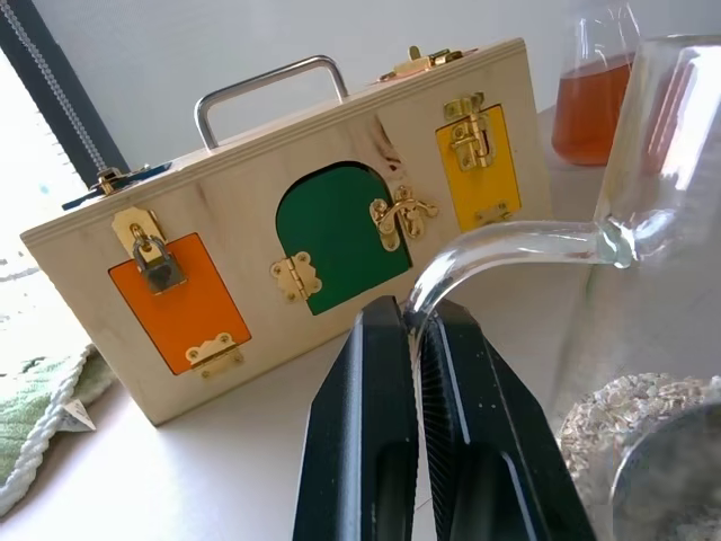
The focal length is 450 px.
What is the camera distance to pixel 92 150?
20.03 inches

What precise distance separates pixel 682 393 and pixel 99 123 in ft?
1.934

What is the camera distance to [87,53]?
0.491m

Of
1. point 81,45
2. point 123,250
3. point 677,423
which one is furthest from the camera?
point 81,45

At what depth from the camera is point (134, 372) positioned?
0.230 m

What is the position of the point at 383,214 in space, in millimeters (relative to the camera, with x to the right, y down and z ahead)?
(12, -33, 249)

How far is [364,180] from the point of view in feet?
0.790

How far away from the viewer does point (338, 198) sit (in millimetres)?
238

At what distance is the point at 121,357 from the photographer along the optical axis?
22.5 centimetres

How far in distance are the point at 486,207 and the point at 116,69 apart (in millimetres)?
462

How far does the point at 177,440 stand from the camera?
234 mm

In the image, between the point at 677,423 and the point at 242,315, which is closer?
the point at 677,423

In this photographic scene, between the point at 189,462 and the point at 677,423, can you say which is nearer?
the point at 677,423

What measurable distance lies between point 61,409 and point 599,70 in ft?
1.440

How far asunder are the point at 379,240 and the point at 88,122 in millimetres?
438

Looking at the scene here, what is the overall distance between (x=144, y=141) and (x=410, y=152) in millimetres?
406

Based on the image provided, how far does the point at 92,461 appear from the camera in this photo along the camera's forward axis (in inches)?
9.45

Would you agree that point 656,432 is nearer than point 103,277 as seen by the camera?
Yes

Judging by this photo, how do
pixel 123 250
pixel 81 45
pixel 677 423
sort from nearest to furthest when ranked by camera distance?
pixel 677 423 → pixel 123 250 → pixel 81 45

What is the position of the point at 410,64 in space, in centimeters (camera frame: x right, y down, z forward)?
(3.0, -13.1, 27.5)

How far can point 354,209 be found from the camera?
243 millimetres

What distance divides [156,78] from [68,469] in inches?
17.00

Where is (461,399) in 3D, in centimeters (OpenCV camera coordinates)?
(1.4, 1.8, 6.4)
